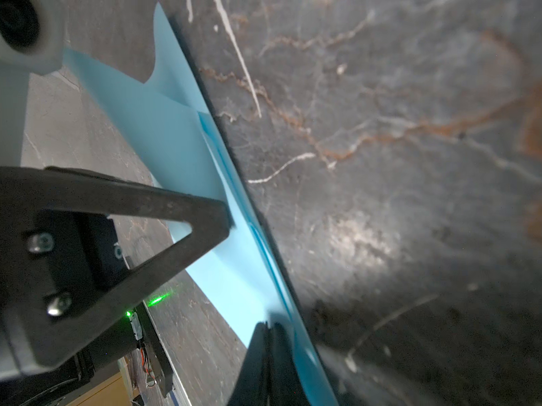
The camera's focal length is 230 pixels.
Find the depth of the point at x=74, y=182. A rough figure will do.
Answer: 3 inches
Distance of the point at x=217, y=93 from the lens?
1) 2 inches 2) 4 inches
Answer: 2
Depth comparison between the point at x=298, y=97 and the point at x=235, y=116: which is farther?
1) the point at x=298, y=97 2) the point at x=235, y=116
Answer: 2
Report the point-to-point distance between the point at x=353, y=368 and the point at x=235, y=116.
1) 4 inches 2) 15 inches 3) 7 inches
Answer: 1
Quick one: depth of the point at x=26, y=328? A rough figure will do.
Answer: 3 inches
